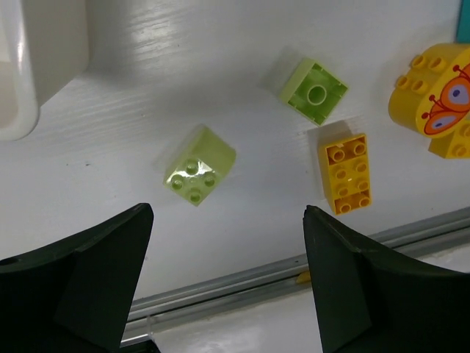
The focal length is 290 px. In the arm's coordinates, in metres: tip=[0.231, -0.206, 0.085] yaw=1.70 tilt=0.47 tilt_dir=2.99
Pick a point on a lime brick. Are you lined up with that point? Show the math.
Lime brick: pixel (200, 165)
Going straight down, the gripper lands at: (215, 168)
Offset right in the image ≈ -0.011 m
Offset up in the image ≈ 0.002 m
Image right, in the arm's axes = (cos(yaw), sin(yaw)) = (cos(1.70), sin(1.70)) = (-0.129, 0.992)
Image up, in the arm's axes = (-sin(yaw), cos(yaw)) = (-0.992, -0.129)
Move = offset right × image right + offset up × image up = -0.011 × (-0.129, 0.992) + 0.002 × (-0.992, -0.129) = (-0.001, -0.011) m
Target = tip + move = (0.231, -0.206) + (-0.001, -0.011) = (0.230, -0.217) m
Distance to move = √((-0.001)² + (-0.011)²) = 0.011 m
Lined up (within 0.02 m)? 0.011 < 0.02, so yes
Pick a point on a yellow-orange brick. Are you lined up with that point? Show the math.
Yellow-orange brick: pixel (346, 173)
Going straight down, the gripper lands at: (215, 168)
Offset right in the image ≈ 0.097 m
Offset up in the image ≈ -0.008 m
Image right, in the arm's axes = (cos(yaw), sin(yaw)) = (cos(1.70), sin(1.70)) = (-0.129, 0.992)
Image up, in the arm's axes = (-sin(yaw), cos(yaw)) = (-0.992, -0.129)
Move = offset right × image right + offset up × image up = 0.097 × (-0.129, 0.992) + (-0.008) × (-0.992, -0.129) = (-0.005, 0.097) m
Target = tip + move = (0.231, -0.206) + (-0.005, 0.097) = (0.226, -0.109) m
Distance to move = √((-0.005)² + 0.097²) = 0.097 m
Lined up (within 0.02 m)? 0.097 ≥ 0.02, so no
